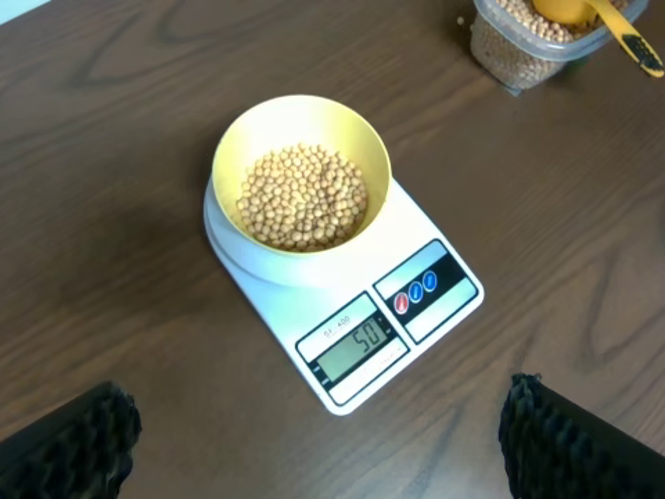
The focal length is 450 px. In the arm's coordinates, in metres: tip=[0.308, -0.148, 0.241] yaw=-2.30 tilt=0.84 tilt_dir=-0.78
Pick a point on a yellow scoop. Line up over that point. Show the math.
Yellow scoop: at (628, 36)
Where the gripper would land: (301, 426)
Error right in the picture ≈ 0.256 m
Error up in the picture ≈ 0.294 m
Picture right, in the arm's axes = (cos(yaw), sin(yaw)) = (cos(-2.30), sin(-2.30)) = (-0.666, -0.746)
Picture up, in the arm's axes = (-sin(yaw), cos(yaw)) = (0.746, -0.666)
Move = error right × picture right + error up × picture up = 0.256 × (-0.666, -0.746) + 0.294 × (0.746, -0.666) = (0.049, -0.387) m
Target = tip + move = (0.308, -0.148) + (0.049, -0.387) = (0.357, -0.535) m
Distance to move = √(0.049² + (-0.387)²) = 0.390 m
Lined up before the move (within 0.02 m)? 0.390 ≥ 0.02, so no
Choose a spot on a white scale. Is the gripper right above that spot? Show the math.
White scale: at (356, 307)
Where the gripper would land: (301, 426)
Error right in the picture ≈ 0.039 m
Error up in the picture ≈ 0.083 m
Picture right, in the arm's axes = (cos(yaw), sin(yaw)) = (cos(-2.30), sin(-2.30)) = (-0.666, -0.746)
Picture up, in the arm's axes = (-sin(yaw), cos(yaw)) = (0.746, -0.666)
Move = error right × picture right + error up × picture up = 0.039 × (-0.666, -0.746) + 0.083 × (0.746, -0.666) = (0.036, -0.084) m
Target = tip + move = (0.308, -0.148) + (0.036, -0.084) = (0.344, -0.232) m
Distance to move = √(0.036² + (-0.084)²) = 0.091 m
Lined up (within 0.02 m)? 0.091 ≥ 0.02, so no
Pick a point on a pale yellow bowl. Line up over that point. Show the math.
Pale yellow bowl: at (288, 119)
Where the gripper would land: (301, 426)
Error right in the picture ≈ -0.016 m
Error up in the picture ≈ 0.210 m
Picture right, in the arm's axes = (cos(yaw), sin(yaw)) = (cos(-2.30), sin(-2.30)) = (-0.666, -0.746)
Picture up, in the arm's axes = (-sin(yaw), cos(yaw)) = (0.746, -0.666)
Move = error right × picture right + error up × picture up = -0.016 × (-0.666, -0.746) + 0.210 × (0.746, -0.666) = (0.167, -0.128) m
Target = tip + move = (0.308, -0.148) + (0.167, -0.128) = (0.475, -0.276) m
Distance to move = √(0.167² + (-0.128)²) = 0.210 m
Lined up before the move (within 0.02 m)? 0.210 ≥ 0.02, so no
